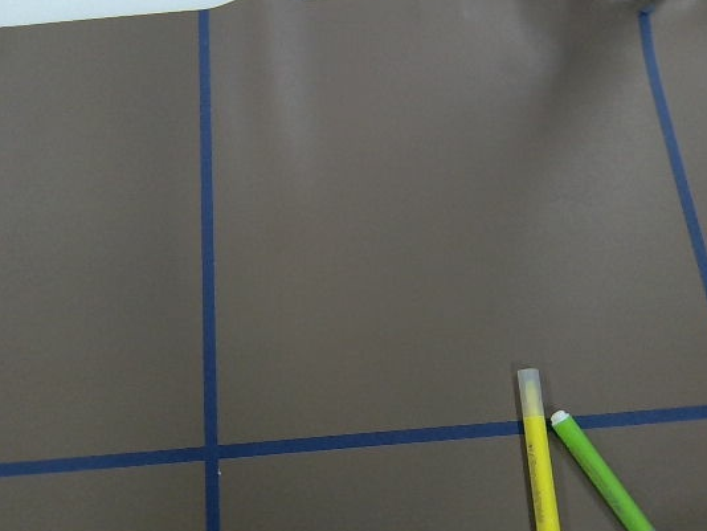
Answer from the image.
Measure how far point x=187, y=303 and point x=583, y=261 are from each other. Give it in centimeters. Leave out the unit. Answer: 32.5
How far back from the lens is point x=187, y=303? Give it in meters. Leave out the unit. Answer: 0.507
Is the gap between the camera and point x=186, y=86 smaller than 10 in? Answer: No.
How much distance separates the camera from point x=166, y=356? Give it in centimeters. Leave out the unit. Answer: 49.6
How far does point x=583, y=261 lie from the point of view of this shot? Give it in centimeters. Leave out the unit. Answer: 49.7
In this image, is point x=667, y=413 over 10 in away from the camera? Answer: Yes.
